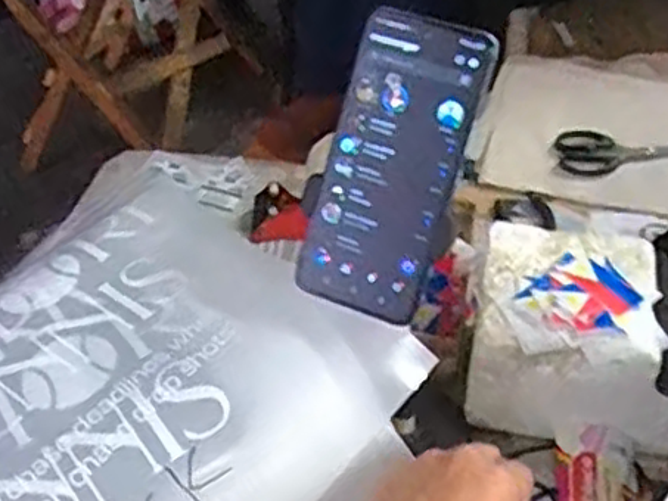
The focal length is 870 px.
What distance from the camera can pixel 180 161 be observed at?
3.485 feet

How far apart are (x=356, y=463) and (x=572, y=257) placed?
26.9 centimetres

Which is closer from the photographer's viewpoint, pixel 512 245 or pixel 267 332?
pixel 267 332

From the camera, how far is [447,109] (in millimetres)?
474

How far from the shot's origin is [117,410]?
1.798 feet

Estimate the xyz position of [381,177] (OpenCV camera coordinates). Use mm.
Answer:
(27, -42, 495)

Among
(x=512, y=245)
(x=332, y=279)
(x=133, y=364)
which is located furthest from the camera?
(x=512, y=245)

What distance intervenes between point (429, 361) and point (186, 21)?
213.0 cm

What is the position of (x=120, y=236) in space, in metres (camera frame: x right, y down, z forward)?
(-0.172, -0.011, 0.699)

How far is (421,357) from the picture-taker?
0.592 m

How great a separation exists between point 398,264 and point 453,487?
5.35 inches

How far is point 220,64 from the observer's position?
2.803 meters

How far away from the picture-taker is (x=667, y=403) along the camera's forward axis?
0.670 m

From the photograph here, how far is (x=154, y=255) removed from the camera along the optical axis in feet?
2.185

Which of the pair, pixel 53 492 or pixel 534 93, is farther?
pixel 534 93

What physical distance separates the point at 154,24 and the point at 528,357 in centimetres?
225.0

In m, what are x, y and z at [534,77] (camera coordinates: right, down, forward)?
(0.260, -0.225, 1.125)

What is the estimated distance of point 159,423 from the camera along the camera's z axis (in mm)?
548

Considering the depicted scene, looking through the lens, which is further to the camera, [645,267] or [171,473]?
[645,267]

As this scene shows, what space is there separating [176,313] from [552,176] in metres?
0.521

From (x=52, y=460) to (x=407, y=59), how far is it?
322mm

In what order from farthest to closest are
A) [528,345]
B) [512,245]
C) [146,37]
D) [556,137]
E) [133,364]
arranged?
[146,37] > [556,137] > [512,245] > [528,345] > [133,364]

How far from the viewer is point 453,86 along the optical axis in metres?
0.473
